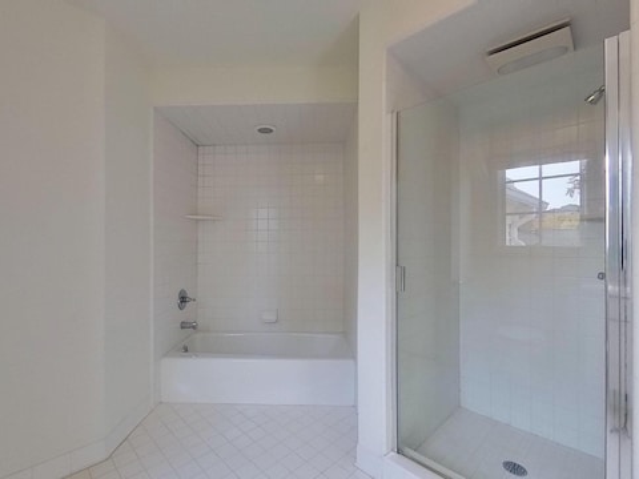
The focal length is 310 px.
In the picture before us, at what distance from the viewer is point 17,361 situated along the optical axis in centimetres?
135

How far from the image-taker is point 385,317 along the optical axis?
1.58 metres

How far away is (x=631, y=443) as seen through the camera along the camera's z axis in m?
0.97

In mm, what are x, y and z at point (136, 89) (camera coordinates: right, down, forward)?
(-1194, -969, 1940)

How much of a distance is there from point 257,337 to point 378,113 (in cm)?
221

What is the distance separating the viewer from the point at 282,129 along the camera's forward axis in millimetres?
2640

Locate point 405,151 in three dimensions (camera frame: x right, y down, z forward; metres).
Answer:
(0.45, -0.47, 1.70)

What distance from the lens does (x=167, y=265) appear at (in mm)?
2329

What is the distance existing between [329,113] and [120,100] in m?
1.38

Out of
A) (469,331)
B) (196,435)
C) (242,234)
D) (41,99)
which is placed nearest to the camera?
(41,99)

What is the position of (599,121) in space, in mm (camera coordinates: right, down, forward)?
(1182, -500, 1425)

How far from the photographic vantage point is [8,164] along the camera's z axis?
133cm

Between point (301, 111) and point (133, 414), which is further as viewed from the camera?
point (301, 111)

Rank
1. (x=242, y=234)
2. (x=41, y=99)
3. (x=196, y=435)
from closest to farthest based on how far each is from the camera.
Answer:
(x=41, y=99)
(x=196, y=435)
(x=242, y=234)

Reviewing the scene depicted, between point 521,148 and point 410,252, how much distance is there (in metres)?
1.01

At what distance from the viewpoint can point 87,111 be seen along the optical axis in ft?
5.13

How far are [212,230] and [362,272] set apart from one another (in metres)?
1.86

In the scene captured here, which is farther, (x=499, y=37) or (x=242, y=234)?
(x=242, y=234)

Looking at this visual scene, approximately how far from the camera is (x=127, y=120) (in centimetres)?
183

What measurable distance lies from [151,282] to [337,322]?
1.68 m

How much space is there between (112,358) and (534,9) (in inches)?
102

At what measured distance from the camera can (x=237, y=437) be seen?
184 cm

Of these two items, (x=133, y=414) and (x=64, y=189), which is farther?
(x=133, y=414)
